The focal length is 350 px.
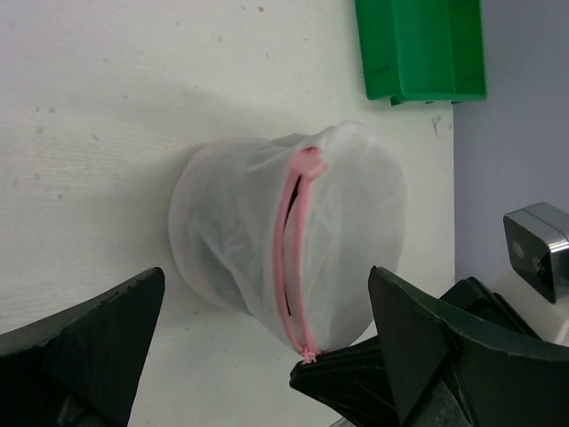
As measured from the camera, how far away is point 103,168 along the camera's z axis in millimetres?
257

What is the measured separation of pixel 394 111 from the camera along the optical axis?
1.832 ft

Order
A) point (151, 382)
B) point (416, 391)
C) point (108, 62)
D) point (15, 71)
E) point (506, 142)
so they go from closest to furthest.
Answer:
point (416, 391), point (15, 71), point (108, 62), point (151, 382), point (506, 142)

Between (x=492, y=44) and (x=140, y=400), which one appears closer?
(x=140, y=400)

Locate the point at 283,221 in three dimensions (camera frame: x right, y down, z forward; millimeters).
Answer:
(-4, 3, 190)

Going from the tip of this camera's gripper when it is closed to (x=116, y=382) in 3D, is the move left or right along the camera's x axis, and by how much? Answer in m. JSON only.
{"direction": "left", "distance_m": 0.044}

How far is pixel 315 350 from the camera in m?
0.207

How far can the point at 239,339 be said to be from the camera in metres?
0.343

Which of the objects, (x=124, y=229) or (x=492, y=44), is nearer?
(x=124, y=229)

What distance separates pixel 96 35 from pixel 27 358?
26.3 cm

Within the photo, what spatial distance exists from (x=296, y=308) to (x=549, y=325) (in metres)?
0.132

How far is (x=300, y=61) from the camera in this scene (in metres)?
0.406

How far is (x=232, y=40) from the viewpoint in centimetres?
33.9

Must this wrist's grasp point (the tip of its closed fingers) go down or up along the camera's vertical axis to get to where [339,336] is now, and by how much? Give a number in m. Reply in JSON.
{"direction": "down", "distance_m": 0.053}

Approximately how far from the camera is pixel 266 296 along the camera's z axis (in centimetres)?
20.4

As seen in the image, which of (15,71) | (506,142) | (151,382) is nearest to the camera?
(15,71)

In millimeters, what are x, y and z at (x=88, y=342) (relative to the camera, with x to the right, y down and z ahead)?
(-52, 33, 89)

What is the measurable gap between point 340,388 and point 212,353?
15.8 cm

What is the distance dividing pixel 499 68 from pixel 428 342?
0.815 m

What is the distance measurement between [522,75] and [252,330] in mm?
724

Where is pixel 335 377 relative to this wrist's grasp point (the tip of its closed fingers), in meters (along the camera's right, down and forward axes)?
(0.035, 0.070, 0.054)

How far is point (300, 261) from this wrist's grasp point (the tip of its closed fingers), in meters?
0.042

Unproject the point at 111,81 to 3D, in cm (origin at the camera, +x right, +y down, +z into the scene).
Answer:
(-13.6, -10.2, 26.1)

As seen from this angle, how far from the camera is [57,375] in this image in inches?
3.02

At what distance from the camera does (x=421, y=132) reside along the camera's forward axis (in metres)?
0.630

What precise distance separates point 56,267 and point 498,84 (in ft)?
2.712
